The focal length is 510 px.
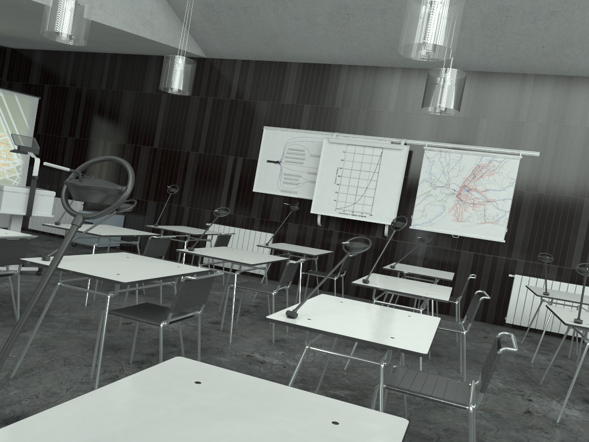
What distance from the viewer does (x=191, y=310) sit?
496cm

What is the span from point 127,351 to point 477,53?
17.8 ft

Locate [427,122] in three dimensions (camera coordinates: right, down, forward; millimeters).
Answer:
(1810, -1333, 6934)

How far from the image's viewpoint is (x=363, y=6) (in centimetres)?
614

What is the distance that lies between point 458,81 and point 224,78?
4283 millimetres

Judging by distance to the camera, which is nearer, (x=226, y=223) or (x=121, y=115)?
(x=226, y=223)

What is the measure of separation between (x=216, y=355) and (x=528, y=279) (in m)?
4.42

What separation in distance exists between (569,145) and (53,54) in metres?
8.44

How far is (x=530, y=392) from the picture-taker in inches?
154

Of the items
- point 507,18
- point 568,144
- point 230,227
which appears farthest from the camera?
point 230,227

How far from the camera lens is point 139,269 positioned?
2.97 metres

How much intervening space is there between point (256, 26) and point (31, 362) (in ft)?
17.7

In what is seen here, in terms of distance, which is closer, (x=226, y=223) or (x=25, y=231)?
(x=226, y=223)

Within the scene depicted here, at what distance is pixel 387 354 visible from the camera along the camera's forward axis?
2.30 meters

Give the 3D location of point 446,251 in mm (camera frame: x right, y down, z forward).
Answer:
(2025, 410, 6791)

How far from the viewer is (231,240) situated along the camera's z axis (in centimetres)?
772

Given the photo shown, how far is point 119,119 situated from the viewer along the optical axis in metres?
8.57

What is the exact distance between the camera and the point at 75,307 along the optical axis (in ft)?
14.6

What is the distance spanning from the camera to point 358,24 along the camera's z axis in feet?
21.2

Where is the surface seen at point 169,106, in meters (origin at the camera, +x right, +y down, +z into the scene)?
(-2.02, -1.86, 8.27)

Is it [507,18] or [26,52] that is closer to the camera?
[507,18]

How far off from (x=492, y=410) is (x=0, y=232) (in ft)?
11.9

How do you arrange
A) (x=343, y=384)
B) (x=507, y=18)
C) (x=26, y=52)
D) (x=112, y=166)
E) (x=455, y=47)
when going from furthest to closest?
(x=26, y=52) → (x=112, y=166) → (x=507, y=18) → (x=343, y=384) → (x=455, y=47)
